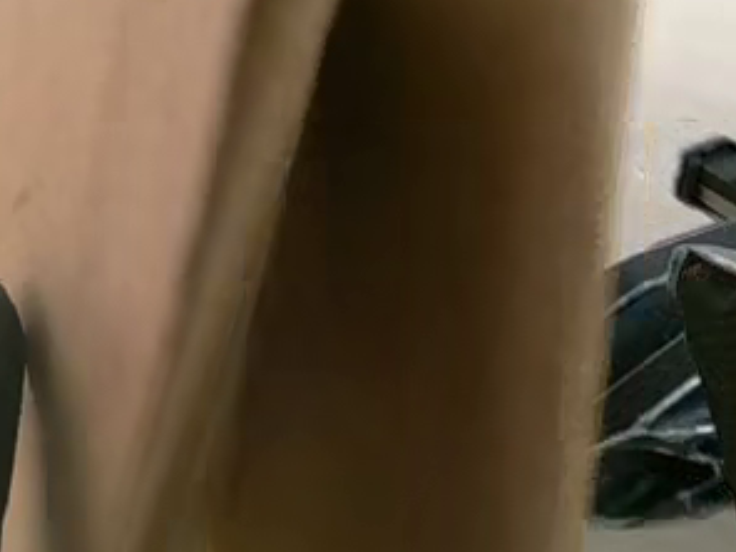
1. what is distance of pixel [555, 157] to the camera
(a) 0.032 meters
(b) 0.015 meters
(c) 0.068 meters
(c) 0.068 meters
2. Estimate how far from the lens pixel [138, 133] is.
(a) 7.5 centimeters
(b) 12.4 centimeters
(a) 7.5 centimeters
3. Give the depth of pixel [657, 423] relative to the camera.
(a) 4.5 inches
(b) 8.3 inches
(a) 4.5 inches
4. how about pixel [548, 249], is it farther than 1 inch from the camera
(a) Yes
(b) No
(a) Yes
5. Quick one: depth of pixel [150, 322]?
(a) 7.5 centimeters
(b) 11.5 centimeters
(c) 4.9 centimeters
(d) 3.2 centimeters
(a) 7.5 centimeters
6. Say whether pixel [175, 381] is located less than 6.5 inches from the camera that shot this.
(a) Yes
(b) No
(a) Yes
